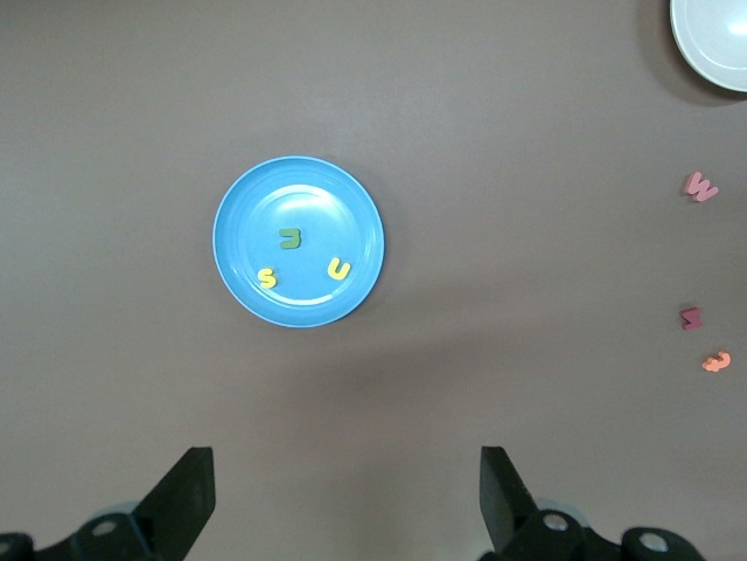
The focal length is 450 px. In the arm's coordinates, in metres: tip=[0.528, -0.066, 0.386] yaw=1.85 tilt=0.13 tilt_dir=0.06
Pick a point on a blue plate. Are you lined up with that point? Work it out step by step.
Blue plate: pixel (318, 196)
Where the gripper would land: (376, 272)
Gap right in the picture ≈ -0.068 m
Gap up in the picture ≈ 0.087 m
Picture right, in the arm's axes = (cos(yaw), sin(yaw)) = (cos(1.85), sin(1.85)) = (-0.276, 0.961)
Picture up, in the arm's axes = (-sin(yaw), cos(yaw)) = (-0.961, -0.276)
Move = gap right * picture right + gap up * picture up = -0.068 * (-0.276, 0.961) + 0.087 * (-0.961, -0.276) = (-0.065, -0.089) m
Goal = tip + move = (0.528, -0.066) + (-0.065, -0.089) = (0.463, -0.155) m
Length of the move = sqrt((-0.065)^2 + (-0.089)^2) = 0.110 m
Lined up (within 0.02 m)? 0.110 >= 0.02, so no
